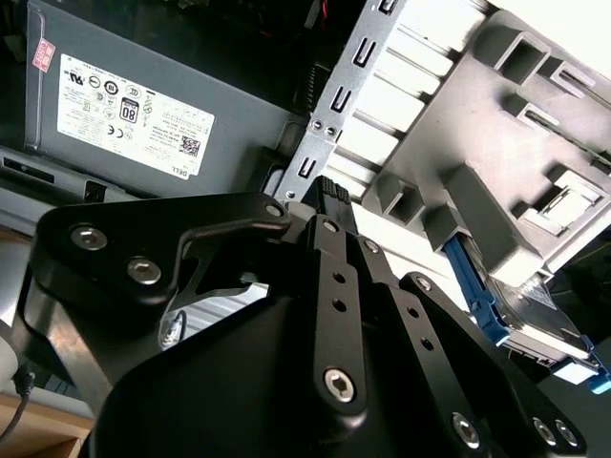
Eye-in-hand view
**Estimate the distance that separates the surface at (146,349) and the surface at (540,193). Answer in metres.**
0.411 metres

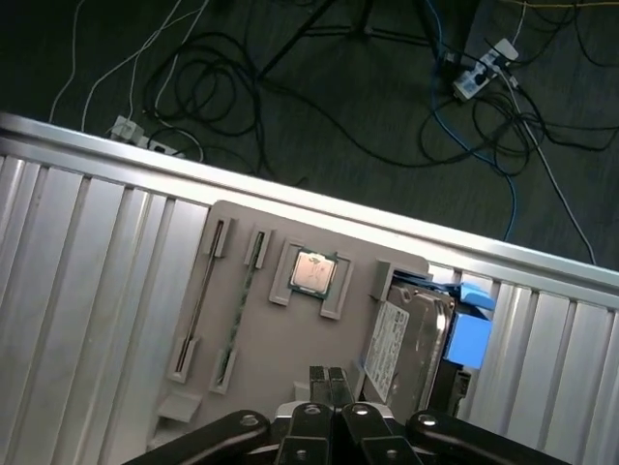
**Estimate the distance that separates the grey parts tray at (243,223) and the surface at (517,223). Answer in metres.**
1.131 metres

